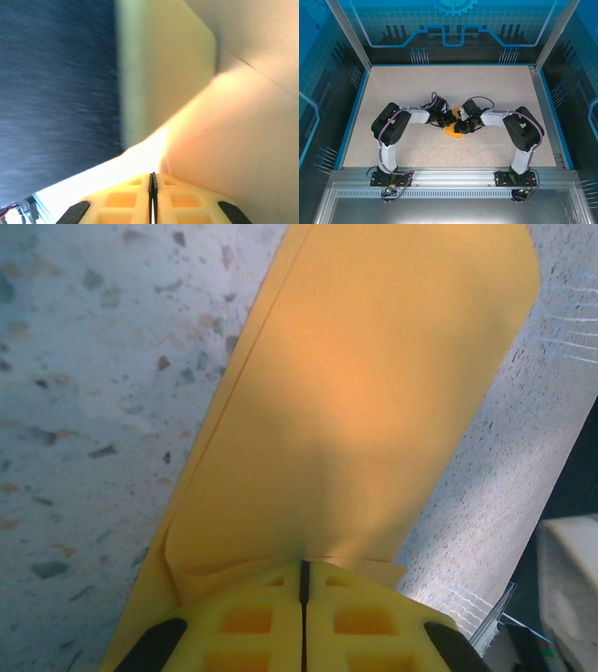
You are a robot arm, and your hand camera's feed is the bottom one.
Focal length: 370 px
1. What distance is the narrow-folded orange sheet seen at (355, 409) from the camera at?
The camera is 85 millimeters from the narrow-folded orange sheet seen at (355, 409).
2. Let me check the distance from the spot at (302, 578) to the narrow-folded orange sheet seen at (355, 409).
Straight line: 39 millimeters.
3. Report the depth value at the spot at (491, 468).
Around 201 millimeters.
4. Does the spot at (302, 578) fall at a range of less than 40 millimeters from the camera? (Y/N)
N
